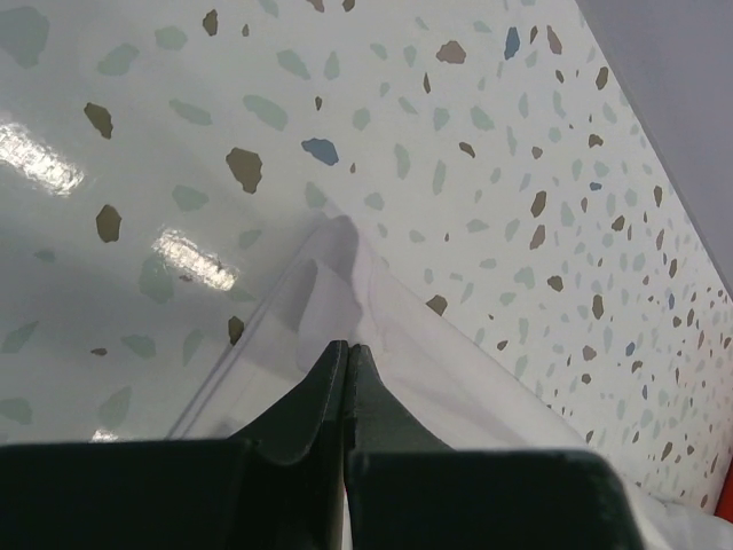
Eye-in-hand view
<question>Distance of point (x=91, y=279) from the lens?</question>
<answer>It's 16.6 centimeters away.</answer>
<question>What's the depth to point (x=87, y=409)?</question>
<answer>Around 16.9 centimeters.</answer>
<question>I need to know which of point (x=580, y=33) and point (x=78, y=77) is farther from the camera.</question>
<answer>Point (x=580, y=33) is further away.</answer>
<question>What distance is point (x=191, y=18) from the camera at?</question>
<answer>17.6 centimeters from the camera.</answer>
